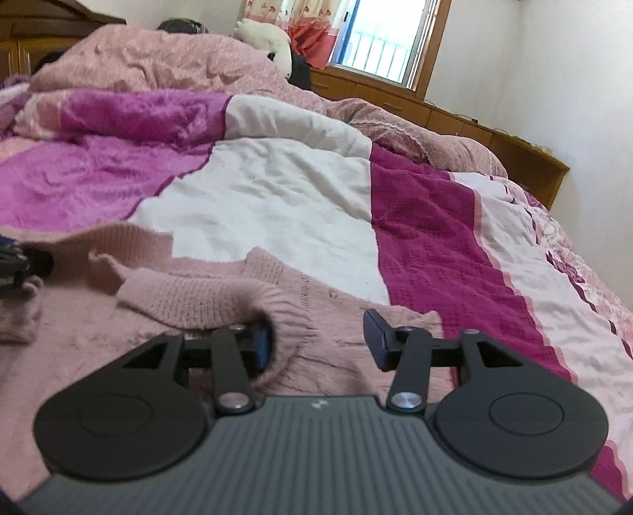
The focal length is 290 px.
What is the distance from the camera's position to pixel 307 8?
1684mm

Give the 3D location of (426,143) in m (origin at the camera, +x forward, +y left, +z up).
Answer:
(0.595, -0.247, 0.254)

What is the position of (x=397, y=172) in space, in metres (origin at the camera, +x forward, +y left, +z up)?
(0.437, -0.128, 0.132)

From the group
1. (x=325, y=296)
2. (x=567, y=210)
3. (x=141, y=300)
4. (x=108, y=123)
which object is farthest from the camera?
(x=567, y=210)

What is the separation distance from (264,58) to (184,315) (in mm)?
1031

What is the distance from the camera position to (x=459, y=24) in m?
1.828

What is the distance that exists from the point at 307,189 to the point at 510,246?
1.135 feet

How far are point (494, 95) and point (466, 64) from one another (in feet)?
1.345

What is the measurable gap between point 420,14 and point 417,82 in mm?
752

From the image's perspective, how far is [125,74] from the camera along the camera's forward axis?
0.505 metres

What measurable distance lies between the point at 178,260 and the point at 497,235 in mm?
450

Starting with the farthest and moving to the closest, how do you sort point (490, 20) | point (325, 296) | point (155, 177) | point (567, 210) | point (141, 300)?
point (490, 20) → point (567, 210) → point (155, 177) → point (325, 296) → point (141, 300)

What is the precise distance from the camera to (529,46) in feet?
5.250

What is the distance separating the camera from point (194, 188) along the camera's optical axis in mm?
358

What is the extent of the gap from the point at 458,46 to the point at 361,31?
3.016 ft

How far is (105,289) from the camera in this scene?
0.144 m

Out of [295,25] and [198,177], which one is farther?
[295,25]

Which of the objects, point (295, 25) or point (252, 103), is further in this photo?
point (295, 25)

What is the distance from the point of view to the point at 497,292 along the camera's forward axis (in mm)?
300

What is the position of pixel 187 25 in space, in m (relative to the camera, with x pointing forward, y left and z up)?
(1.654, 1.067, 1.863)

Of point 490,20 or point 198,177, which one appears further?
point 490,20

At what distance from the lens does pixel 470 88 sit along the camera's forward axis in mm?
2148

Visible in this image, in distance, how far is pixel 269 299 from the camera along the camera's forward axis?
128 millimetres
